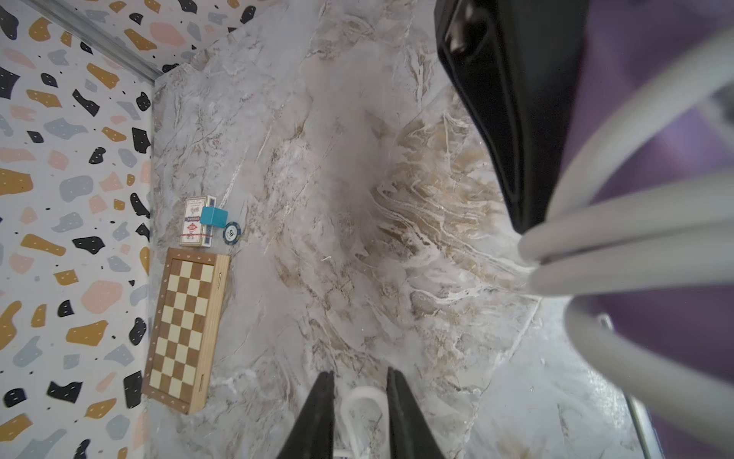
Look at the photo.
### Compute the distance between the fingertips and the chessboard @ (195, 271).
roughly 442 millimeters

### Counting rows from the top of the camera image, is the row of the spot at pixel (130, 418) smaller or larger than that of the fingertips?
larger

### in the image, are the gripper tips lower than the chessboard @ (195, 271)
yes

